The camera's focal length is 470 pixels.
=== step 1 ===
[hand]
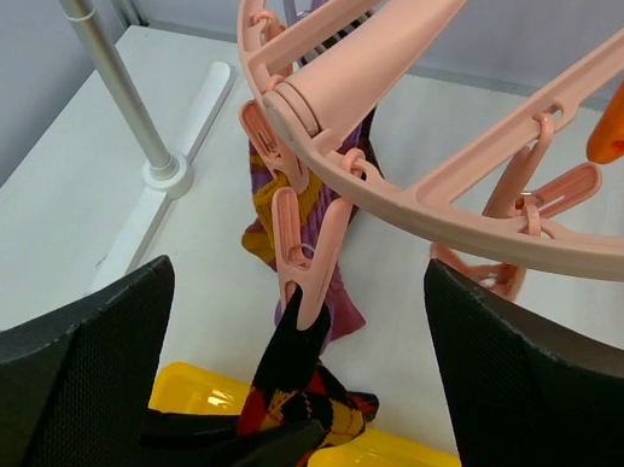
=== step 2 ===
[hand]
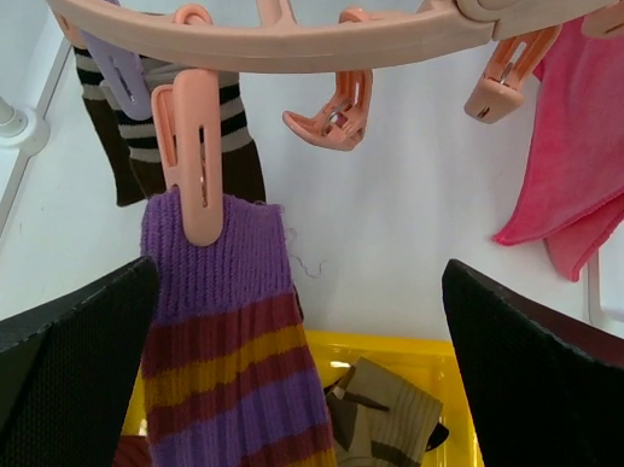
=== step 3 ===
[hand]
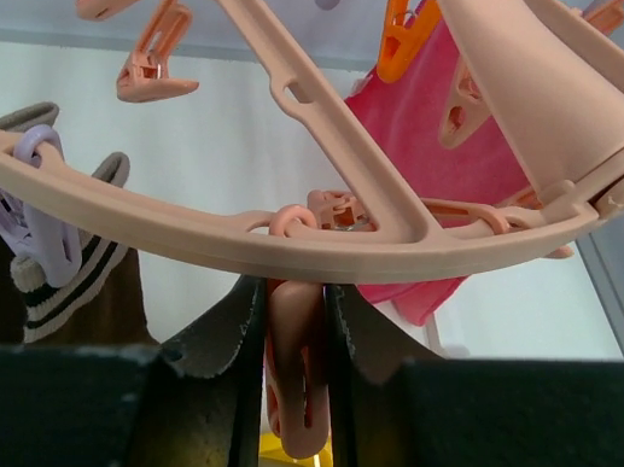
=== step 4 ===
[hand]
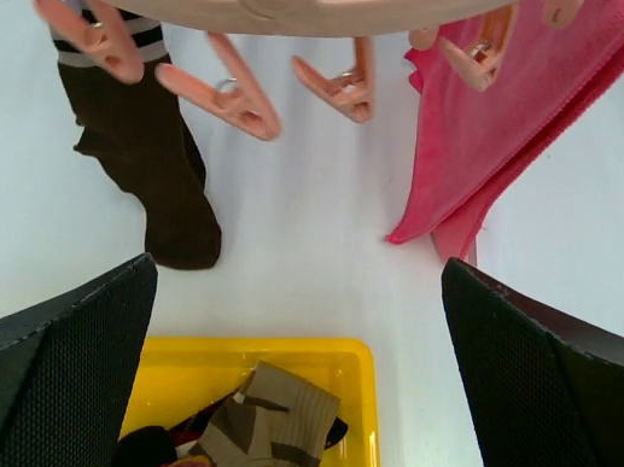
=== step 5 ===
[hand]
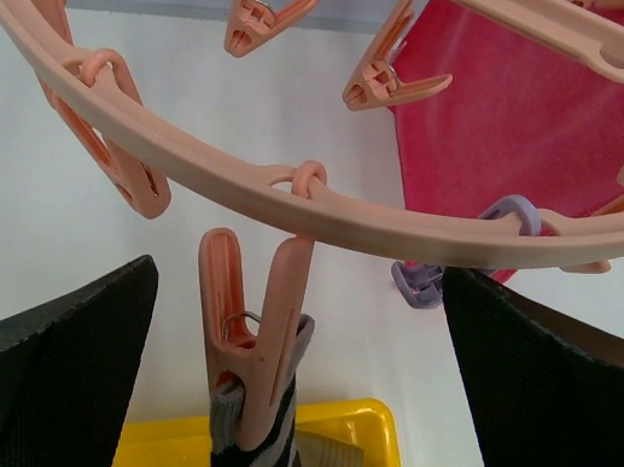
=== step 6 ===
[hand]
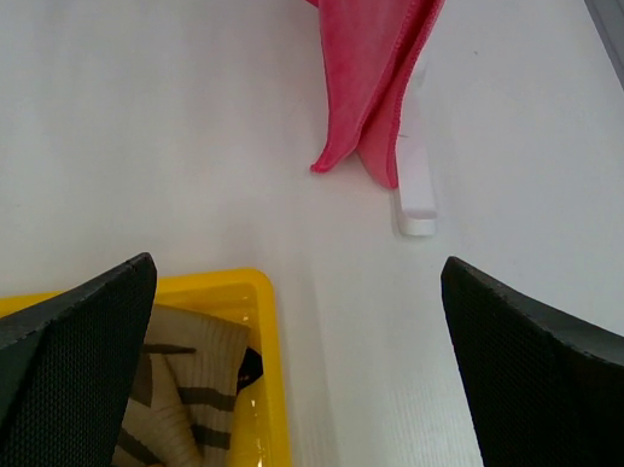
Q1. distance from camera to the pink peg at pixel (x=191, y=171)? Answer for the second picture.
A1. 5.4in.

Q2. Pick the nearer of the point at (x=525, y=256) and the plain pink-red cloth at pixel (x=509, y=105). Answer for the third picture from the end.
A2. The plain pink-red cloth at pixel (x=509, y=105).

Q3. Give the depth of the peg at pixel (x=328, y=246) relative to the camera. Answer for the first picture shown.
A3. 6.9in.

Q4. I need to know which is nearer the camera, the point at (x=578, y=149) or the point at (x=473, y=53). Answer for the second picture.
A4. The point at (x=578, y=149).

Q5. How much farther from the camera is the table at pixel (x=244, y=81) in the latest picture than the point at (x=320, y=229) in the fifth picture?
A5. 14.7in.

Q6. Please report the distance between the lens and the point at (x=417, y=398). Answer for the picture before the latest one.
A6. 17.4in.

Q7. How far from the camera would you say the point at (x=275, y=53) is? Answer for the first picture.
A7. 7.8in.

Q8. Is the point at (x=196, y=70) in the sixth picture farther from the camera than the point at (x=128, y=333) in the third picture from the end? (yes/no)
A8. Yes.

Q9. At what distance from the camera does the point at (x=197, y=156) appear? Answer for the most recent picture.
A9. 17.4in.

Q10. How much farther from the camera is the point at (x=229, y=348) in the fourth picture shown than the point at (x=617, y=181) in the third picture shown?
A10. 10.1in.

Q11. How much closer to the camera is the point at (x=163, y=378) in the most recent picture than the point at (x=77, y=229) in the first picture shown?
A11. 9.6in.

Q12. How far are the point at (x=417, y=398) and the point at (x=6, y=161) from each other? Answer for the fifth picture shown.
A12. 17.7in.

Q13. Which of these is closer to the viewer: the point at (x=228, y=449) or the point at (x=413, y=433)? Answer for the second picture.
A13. The point at (x=228, y=449).

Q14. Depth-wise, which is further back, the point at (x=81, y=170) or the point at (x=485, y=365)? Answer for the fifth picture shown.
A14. The point at (x=81, y=170).

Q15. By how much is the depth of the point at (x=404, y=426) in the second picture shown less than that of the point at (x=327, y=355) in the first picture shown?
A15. 3.7in.

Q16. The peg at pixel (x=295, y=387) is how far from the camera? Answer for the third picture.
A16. 4.6in.

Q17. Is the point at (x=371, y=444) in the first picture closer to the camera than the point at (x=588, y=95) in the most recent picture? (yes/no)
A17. Yes.

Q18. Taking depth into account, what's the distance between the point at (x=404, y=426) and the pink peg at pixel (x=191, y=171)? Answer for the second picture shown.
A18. 12.1in.

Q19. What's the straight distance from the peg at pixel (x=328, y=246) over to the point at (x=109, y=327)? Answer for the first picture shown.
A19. 3.5in.

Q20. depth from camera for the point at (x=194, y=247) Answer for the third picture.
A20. 3.7in.

